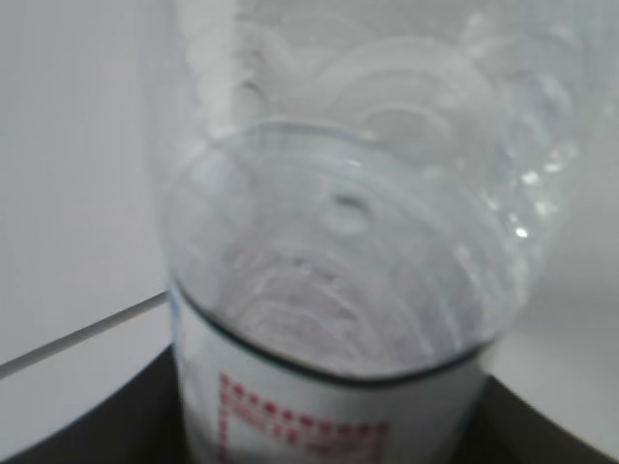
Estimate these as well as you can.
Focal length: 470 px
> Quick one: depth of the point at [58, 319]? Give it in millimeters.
292 millimeters
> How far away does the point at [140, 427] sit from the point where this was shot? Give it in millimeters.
73 millimeters
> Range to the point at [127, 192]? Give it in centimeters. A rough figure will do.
32 centimeters
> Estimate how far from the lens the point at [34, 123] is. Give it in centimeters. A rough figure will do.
29 centimeters
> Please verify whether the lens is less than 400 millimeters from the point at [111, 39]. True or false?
True
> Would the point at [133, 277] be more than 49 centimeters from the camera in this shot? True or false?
False
